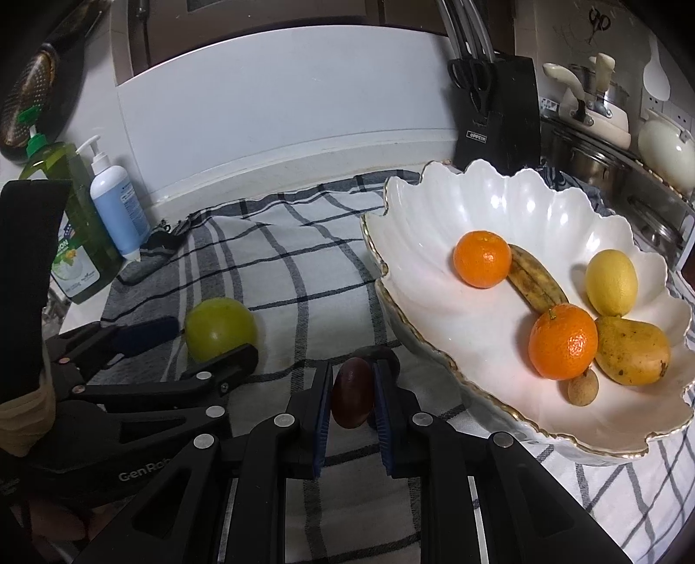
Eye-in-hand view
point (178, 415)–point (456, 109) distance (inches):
21
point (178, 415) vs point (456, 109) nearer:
point (178, 415)
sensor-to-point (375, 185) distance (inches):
13
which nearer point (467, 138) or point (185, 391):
point (185, 391)
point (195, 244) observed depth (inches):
11
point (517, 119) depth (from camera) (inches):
11
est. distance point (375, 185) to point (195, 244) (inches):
9
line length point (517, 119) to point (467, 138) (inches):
4
